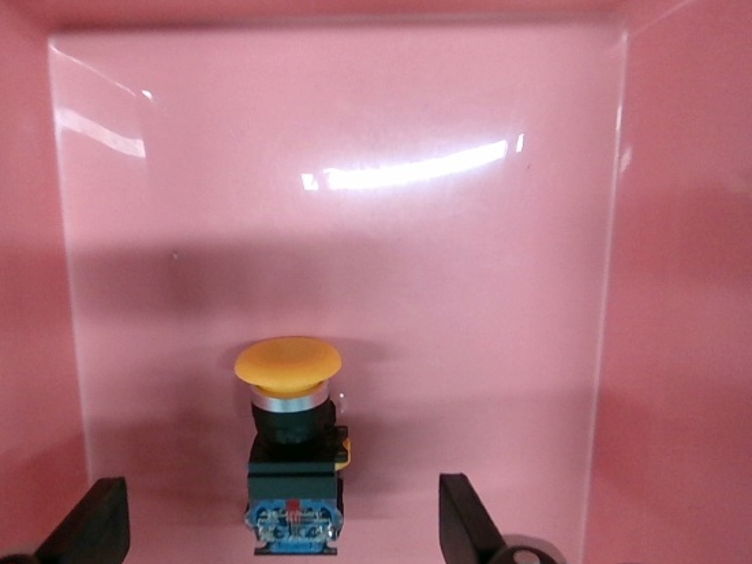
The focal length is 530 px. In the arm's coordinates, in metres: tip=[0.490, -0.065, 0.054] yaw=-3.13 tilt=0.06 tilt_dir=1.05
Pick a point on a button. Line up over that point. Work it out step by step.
Button: pixel (291, 428)
Going straight down, the gripper lands at: (290, 443)
Offset right in the picture ≈ 0.000 m
Offset up in the picture ≈ 0.006 m
Picture right, in the arm's axes = (cos(yaw), sin(yaw)) = (cos(-3.13), sin(-3.13)) = (-1.000, -0.012)
Picture up, in the arm's axes = (-sin(yaw), cos(yaw)) = (0.012, -1.000)
Move = offset right × picture right + offset up × picture up = 0.000 × (-1.000, -0.012) + 0.006 × (0.012, -1.000) = (0.000, -0.006) m
Goal = tip + move = (0.490, -0.065) + (0.000, -0.006) = (0.490, -0.071) m
Length of the move = √(0.000² + (-0.006)²) = 0.006 m
Lined up before the move (within 0.02 m)? 0.006 < 0.02, so yes
